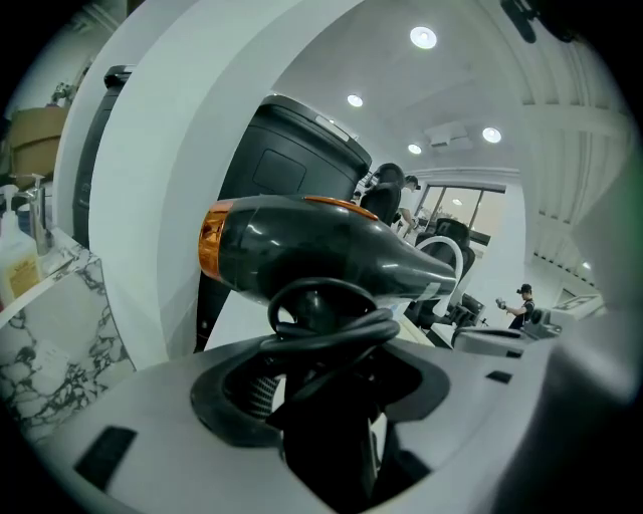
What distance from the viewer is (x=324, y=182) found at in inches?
21.61

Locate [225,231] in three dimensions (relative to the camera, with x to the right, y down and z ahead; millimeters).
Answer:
(-59, -17, 84)

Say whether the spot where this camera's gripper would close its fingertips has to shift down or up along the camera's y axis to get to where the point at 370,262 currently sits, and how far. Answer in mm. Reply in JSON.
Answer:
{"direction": "up", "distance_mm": 51}

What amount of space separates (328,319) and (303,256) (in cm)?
4.1

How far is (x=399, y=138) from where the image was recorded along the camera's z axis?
4.42m

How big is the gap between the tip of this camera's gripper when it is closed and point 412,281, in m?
0.07

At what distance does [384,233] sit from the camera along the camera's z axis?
0.320 feet

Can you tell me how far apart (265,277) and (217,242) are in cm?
3.8

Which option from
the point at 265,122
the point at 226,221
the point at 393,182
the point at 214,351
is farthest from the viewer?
the point at 393,182

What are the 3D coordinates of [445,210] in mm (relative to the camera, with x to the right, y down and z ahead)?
(5207, -2012, 5179)

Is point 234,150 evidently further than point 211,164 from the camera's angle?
Yes

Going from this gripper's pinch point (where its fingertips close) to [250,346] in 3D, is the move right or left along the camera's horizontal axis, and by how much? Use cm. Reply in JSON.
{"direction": "left", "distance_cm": 4.8}

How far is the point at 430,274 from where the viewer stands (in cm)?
11.7

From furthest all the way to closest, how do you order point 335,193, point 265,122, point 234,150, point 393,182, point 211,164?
point 393,182 → point 335,193 → point 265,122 → point 234,150 → point 211,164

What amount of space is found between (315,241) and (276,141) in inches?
21.15

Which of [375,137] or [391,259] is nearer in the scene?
[391,259]

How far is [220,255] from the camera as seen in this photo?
0.279ft

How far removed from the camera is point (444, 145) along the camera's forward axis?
11.977ft

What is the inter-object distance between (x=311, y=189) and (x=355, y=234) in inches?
20.31

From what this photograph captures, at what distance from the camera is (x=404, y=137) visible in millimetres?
4286

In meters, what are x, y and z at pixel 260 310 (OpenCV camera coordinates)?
(-0.136, 0.118, 0.317)

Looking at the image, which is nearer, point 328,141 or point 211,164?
point 211,164

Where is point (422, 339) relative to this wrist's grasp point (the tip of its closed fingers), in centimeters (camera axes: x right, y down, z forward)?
(39.4, 27.3, 38.6)

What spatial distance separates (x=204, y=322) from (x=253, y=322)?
19.70 inches

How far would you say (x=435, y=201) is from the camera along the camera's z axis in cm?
558.6

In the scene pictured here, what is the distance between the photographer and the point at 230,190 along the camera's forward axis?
44.2cm

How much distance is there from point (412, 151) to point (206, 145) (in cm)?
715.2
